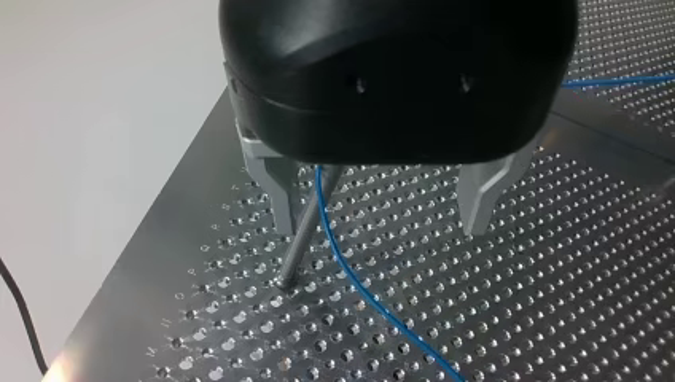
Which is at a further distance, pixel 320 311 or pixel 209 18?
pixel 209 18

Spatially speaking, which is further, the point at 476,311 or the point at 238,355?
the point at 476,311

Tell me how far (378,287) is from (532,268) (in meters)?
0.152

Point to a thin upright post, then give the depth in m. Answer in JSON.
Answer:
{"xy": [308, 231], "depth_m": 0.299}

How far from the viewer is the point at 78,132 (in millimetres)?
381

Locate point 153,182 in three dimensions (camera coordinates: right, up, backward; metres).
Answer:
(-0.147, 0.018, -0.376)

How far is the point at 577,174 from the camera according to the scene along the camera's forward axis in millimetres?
520

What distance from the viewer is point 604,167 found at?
54.0cm

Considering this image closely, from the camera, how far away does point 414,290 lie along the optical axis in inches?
15.24

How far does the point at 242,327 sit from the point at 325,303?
0.063 meters

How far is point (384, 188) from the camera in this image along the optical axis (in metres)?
0.436

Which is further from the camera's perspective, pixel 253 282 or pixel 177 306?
pixel 253 282

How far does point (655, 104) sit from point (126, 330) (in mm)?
680

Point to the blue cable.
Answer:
(343, 263)

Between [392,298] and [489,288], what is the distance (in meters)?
0.090

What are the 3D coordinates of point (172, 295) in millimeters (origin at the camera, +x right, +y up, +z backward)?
(-117, -61, -333)

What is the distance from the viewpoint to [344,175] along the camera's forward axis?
0.431m

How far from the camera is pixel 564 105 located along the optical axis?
58.2 centimetres

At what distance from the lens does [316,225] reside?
29.3 cm
